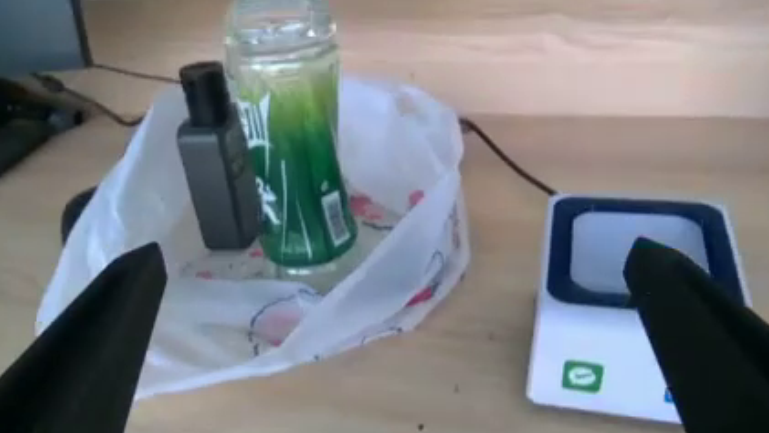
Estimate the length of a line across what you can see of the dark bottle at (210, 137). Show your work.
Actual size ≈ 12.7 cm
Opposite edges: (191, 64), (239, 248)
Size in pixels = √((239 − 191)² + (248 − 64)²) = 190 px
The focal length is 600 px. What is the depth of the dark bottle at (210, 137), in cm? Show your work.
Distance = focal length × actual size / size in pixels = 600 × 12.7 / 190 = 40.1 cm
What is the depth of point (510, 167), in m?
0.52
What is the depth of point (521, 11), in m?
0.57
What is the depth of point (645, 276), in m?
0.12
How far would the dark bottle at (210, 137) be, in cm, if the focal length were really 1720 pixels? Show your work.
Distance = focal length × actual size / size in pixels = 1720 × 12.7 / 190 = 115.0 cm
